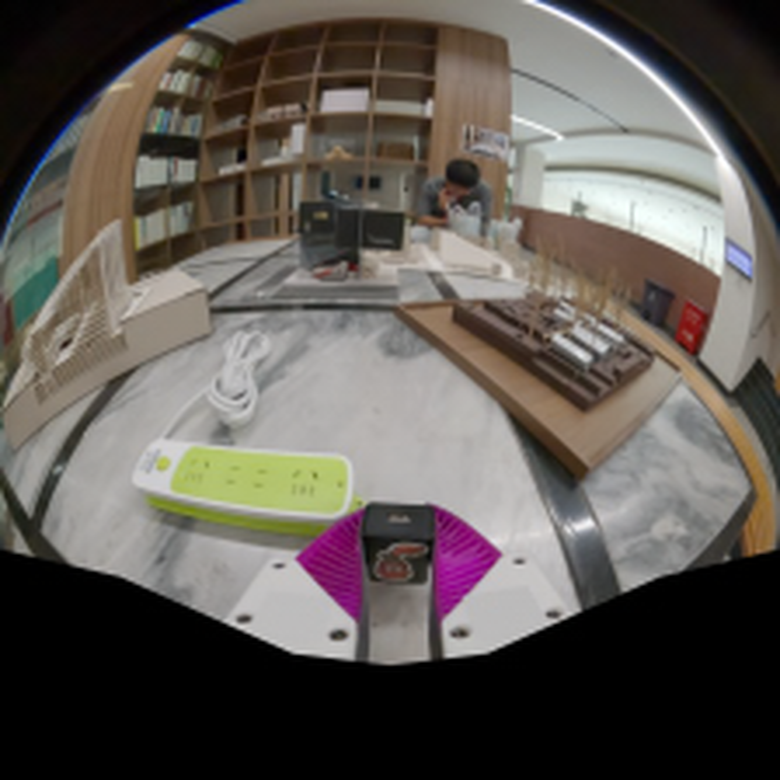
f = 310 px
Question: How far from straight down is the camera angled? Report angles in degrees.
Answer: 55 degrees

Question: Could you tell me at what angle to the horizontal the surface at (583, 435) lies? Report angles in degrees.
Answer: 1 degree

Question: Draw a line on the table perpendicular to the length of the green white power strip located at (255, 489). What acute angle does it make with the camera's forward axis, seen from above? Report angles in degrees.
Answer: 2 degrees

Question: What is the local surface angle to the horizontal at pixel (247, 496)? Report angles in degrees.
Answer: 2 degrees

